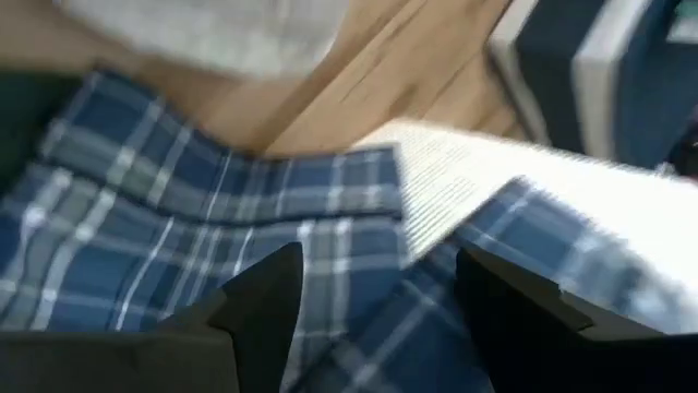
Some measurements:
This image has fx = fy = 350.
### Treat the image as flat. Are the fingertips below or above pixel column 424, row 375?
Above.

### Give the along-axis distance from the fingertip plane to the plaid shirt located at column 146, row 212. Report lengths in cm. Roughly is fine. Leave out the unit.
8

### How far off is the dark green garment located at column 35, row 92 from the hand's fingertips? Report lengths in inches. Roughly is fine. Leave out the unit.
7

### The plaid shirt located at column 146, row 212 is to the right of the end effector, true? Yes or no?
No.

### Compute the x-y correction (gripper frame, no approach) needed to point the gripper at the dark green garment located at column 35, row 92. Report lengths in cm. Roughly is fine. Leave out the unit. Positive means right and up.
-15, 5

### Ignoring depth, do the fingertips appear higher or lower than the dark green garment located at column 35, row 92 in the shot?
Lower.

